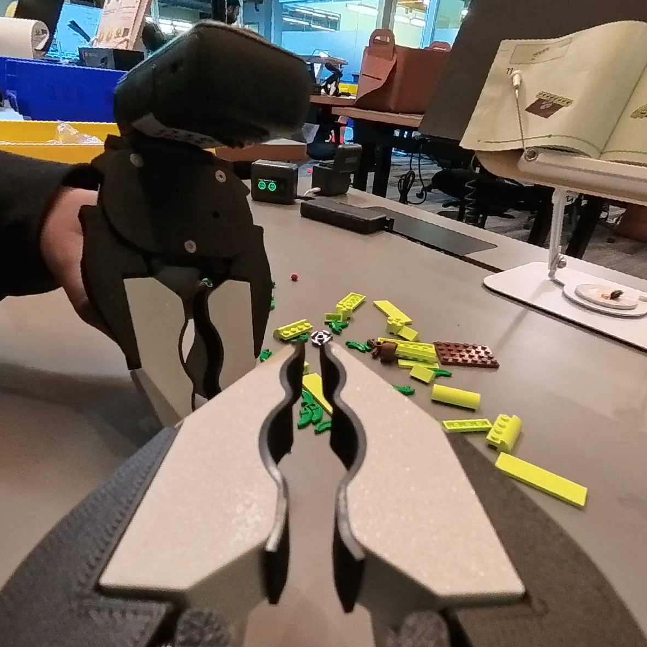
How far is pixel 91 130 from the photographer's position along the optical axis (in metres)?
0.691

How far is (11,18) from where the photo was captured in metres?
2.069

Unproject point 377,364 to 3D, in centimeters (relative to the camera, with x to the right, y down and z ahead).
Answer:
(4.3, 3.6, 34.9)

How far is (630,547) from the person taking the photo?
0.210 meters

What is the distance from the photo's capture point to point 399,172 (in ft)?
17.006

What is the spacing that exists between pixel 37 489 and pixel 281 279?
1.062 ft

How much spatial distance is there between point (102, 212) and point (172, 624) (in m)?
0.187

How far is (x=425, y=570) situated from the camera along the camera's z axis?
62 mm

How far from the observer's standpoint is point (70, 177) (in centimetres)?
24.8

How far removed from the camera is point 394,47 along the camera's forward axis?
7.552 feet

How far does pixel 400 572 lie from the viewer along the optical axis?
0.062 meters

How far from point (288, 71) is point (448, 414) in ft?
0.734

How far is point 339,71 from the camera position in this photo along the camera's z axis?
286.9 cm

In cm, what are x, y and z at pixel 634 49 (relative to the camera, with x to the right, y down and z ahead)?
(25.6, -21.9, 40.4)

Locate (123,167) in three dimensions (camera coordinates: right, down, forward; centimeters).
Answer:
(-8.9, -6.7, 20.6)
